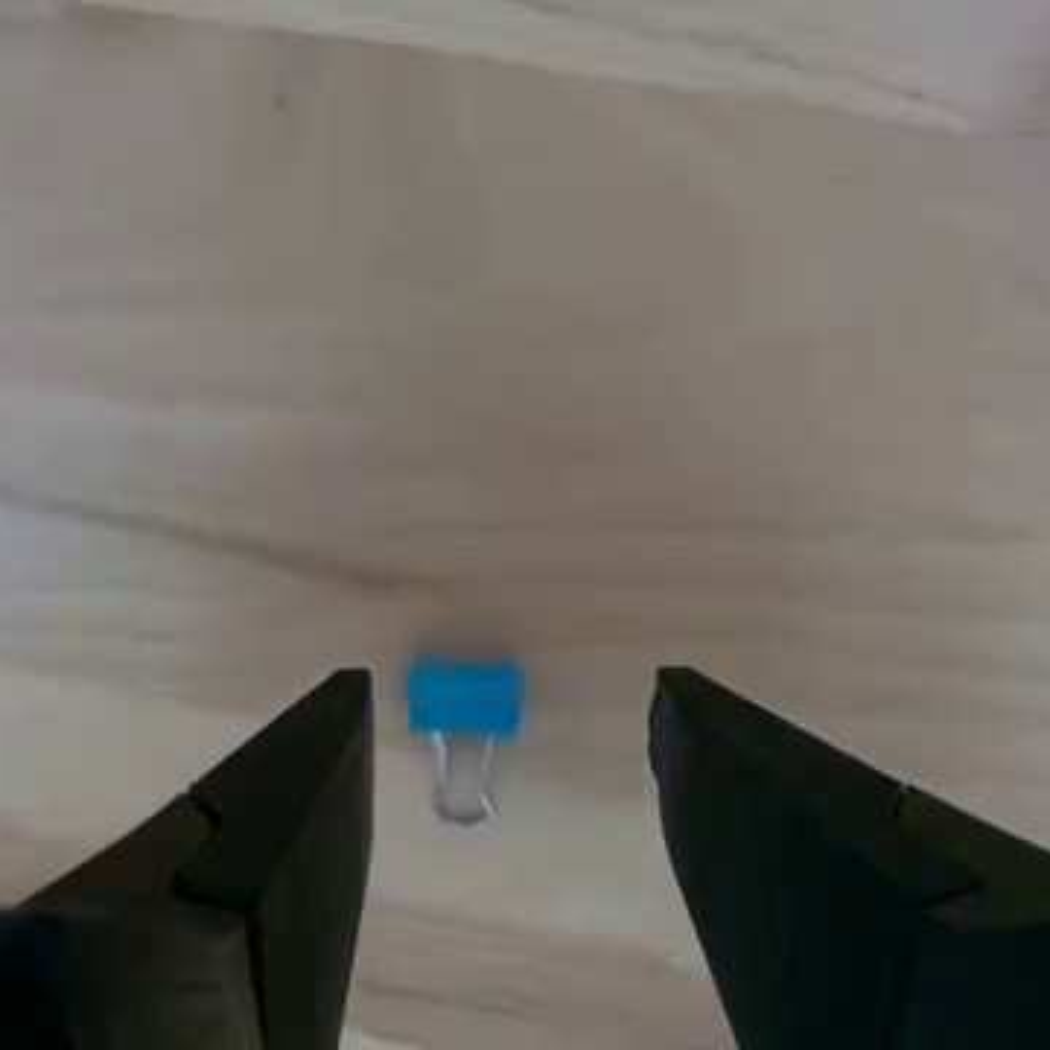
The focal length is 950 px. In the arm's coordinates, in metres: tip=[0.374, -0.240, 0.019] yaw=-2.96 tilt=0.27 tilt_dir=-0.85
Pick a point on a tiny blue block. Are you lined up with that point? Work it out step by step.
Tiny blue block: at (468, 701)
Where the gripper would land: (510, 666)
Error right in the image ~ -0.005 m
Error up in the image ~ -0.004 m
Image right, in the arm's axes = (cos(yaw), sin(yaw)) = (cos(-2.96), sin(-2.96)) = (-0.984, -0.181)
Image up, in the arm's axes = (-sin(yaw), cos(yaw)) = (0.181, -0.984)
Move = error right * image right + error up * image up = -0.005 * (-0.984, -0.181) + (-0.004) * (0.181, -0.984) = (0.004, 0.005) m
Target = tip + move = (0.374, -0.240) + (0.004, 0.005) = (0.378, -0.235) m
Length of the move = sqrt(0.004**2 + 0.005**2) = 0.006 m
Lined up (within 0.02 m)? 0.006 < 0.02, so yes
